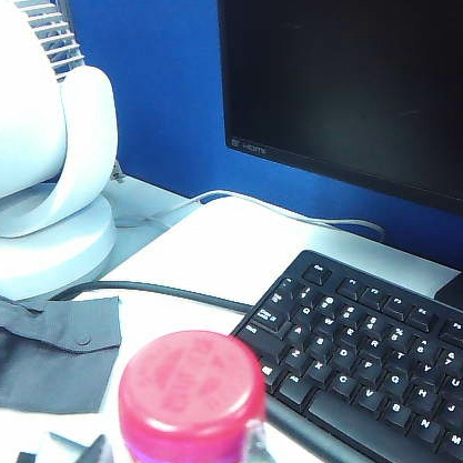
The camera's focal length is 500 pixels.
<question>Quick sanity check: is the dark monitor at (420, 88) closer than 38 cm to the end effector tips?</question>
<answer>Yes.</answer>
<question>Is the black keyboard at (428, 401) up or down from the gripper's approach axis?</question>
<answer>Down.</answer>
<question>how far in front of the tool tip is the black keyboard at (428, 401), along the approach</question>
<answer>Roughly 17.2 cm.</answer>
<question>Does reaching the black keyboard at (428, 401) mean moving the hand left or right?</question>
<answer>Right.</answer>
